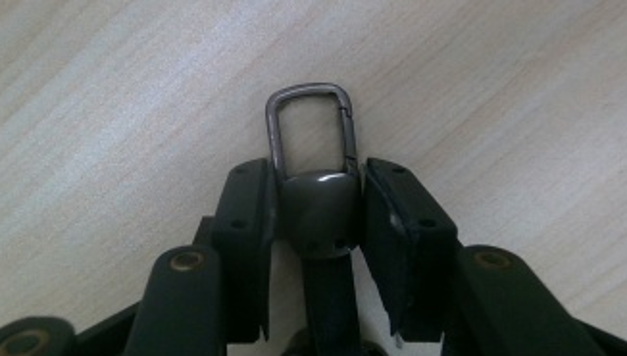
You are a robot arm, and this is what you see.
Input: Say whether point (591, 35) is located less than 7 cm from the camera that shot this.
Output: No
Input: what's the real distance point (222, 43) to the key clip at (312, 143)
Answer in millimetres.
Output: 34 mm
